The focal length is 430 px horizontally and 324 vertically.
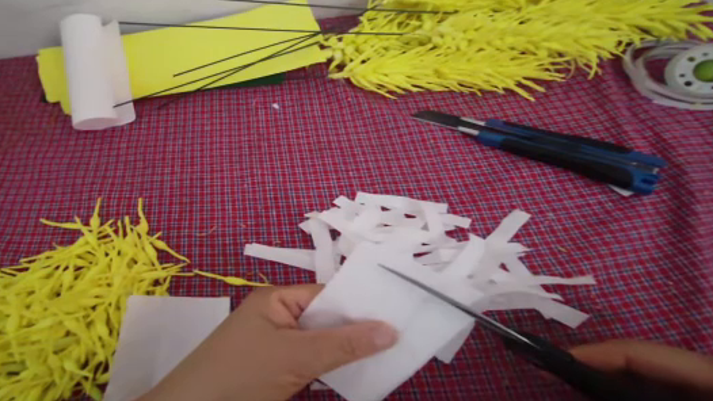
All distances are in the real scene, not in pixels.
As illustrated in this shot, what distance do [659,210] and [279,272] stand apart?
0.273 meters

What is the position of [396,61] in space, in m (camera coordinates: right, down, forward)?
(0.033, -0.162, 0.374)

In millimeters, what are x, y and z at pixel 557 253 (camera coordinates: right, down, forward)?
(131, 45, 327)

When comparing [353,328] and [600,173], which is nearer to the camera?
[353,328]

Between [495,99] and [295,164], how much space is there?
195mm

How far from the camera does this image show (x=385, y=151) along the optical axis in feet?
1.194

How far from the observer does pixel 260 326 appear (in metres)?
0.216

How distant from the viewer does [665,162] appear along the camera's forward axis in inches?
14.25

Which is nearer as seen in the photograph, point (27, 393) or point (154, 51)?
point (27, 393)

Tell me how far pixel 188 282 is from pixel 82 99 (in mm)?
240

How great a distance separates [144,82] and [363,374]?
35.1 cm

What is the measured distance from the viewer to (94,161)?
0.349 m

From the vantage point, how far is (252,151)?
360 mm

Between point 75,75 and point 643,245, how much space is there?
489 mm

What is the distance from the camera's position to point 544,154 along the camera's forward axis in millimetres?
363

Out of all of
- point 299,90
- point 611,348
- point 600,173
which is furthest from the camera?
point 299,90

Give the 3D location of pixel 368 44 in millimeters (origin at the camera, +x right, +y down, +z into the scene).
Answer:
(10, -197, 398)

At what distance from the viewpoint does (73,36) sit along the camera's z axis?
35.8 centimetres

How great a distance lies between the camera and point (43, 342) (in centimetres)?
25.1

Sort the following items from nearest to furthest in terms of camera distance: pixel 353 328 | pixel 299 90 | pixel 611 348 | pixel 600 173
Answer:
pixel 353 328 < pixel 611 348 < pixel 600 173 < pixel 299 90

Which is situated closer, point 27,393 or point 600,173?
point 27,393

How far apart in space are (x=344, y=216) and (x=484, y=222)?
0.100m

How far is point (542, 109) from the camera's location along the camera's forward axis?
394mm
